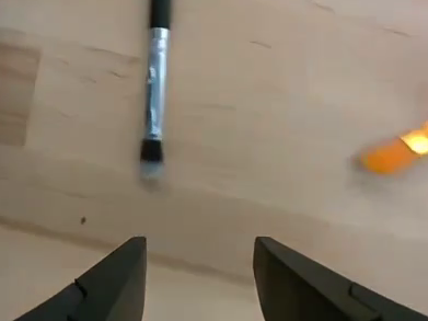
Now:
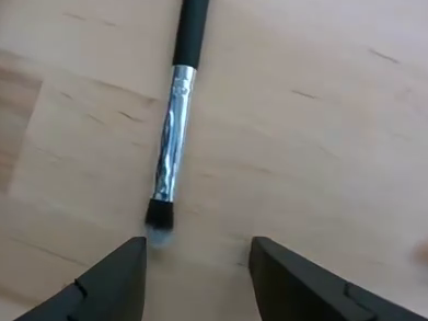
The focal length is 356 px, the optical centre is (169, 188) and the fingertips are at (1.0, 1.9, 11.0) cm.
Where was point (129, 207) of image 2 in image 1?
[125, 147]
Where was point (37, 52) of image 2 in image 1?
[35, 27]
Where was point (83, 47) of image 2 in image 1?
[72, 19]
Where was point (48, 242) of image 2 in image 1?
[63, 184]
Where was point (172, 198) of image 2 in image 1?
[160, 136]
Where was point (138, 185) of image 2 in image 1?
[130, 129]
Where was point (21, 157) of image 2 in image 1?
[31, 116]
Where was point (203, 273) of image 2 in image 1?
[190, 194]
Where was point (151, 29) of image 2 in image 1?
out of view
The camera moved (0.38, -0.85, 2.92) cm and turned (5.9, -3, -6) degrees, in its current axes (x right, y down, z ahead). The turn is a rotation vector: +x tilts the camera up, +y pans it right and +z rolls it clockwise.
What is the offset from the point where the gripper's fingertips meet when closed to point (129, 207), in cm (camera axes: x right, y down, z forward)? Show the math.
In image 1: (125, 147)
Lens distortion: small
Without the rotation = (125, 147) rotated by (-5.9, 3, 6) degrees = (147, 181)
Parallax in y = 181 − 207 = -26 px
Pixels from centre = 181 − 188 = -7 px
Depth = (focal length × move down − pixels from centre × move ahead) / parallax = (356 × (-0.85) − (-7) × 2.92) / (-26) = (-302.6 − (-20.44)) / (-26) = -282.16 / (-26) = 10.9 cm
Right of the camera = (x − centre x) × depth / focal length = (129 − 169) × 10.9 / 356 = -1.2 cm
Down from the camera = (y − centre y) × depth / focal length = (207 − 188) × 10.9 / 356 = 0.6 cm
Offset = (right, down, depth) − fingertips = (-1.2, 0.6, 10.9) − (1.0, 1.9, 11.0) = (-2.2, -1.3, -0.1) cm
Between the fingers? maybe
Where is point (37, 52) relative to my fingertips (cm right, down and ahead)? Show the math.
In image 1: (35, 27)
Lens distortion: small
Without the rotation = (35, 27) rotated by (-5.9, 3, 6) degrees = (75, 60)
Parallax in x = 75 − 37 = 38 px
Pixels from centre = 75 − 169 = -94 px
Depth = (focal length × move right − pixels from centre × move ahead) / parallax = (356 × 0.38 − (-94) × 2.92) / 38 = (135.28 − (-274.48)) / 38 = 409.76 / 38 = 10.8 cm
Right of the camera = (x − centre x) × depth / focal length = (37 − 169) × 10.8 / 356 = -4.0 cm
Down from the camera = (y − centre y) × depth / focal length = (52 − 188) × 10.8 / 356 = -4.1 cm
Offset = (right, down, depth) − fingertips = (-4.0, -4.1, 10.8) − (1.0, 1.9, 11.0) = (-5.0, -6.0, -0.2) cm
Between the fingers? no
